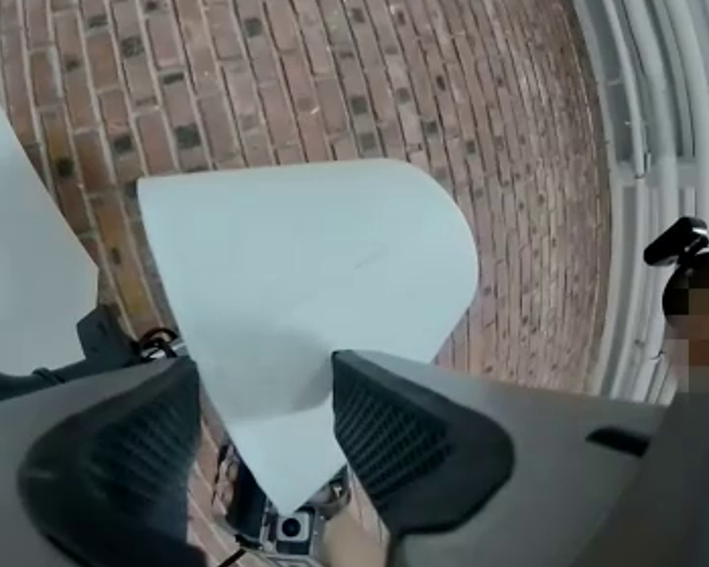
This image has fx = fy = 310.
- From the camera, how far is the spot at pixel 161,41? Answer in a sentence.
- The spot at pixel 161,41 sits about 36.2 centimeters away.
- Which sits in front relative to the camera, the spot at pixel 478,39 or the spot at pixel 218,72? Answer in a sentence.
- I'd say the spot at pixel 218,72.
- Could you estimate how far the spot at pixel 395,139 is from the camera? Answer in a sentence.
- It's about 64.9 centimeters away.
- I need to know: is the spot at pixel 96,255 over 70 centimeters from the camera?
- no
